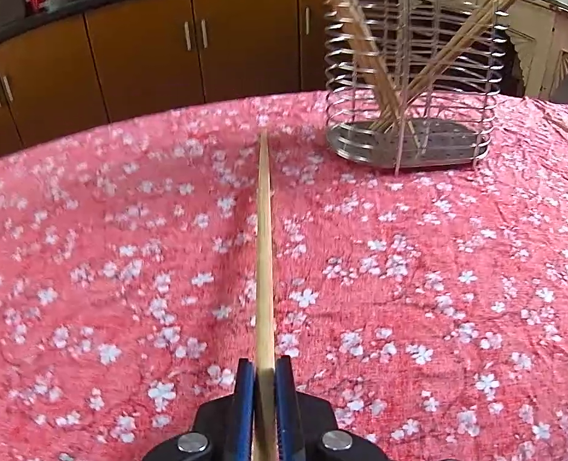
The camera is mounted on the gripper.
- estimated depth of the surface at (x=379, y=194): 0.235 meters
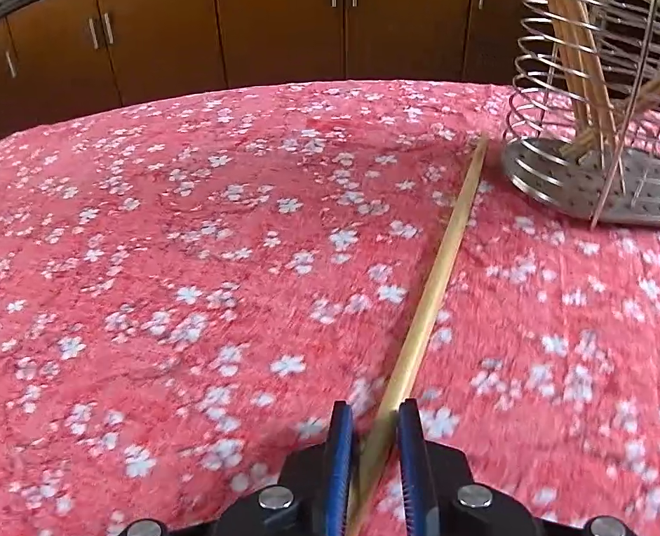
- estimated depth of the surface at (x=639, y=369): 0.127 meters
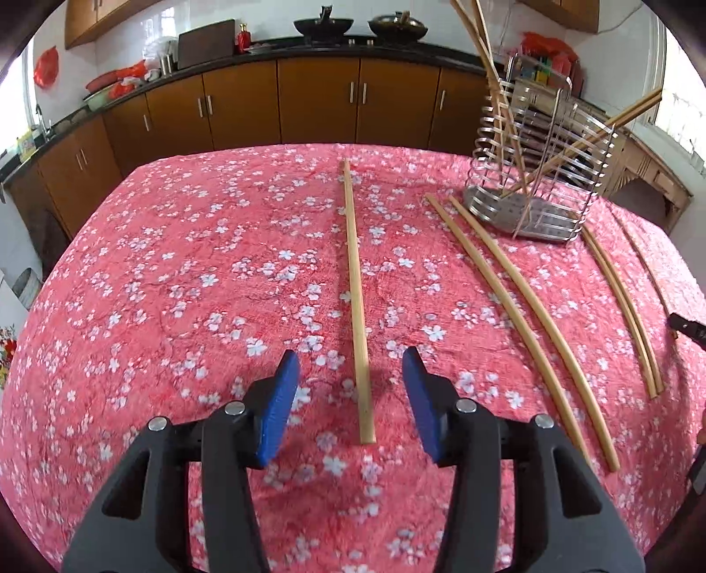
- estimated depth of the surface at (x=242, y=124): 1.073 meters
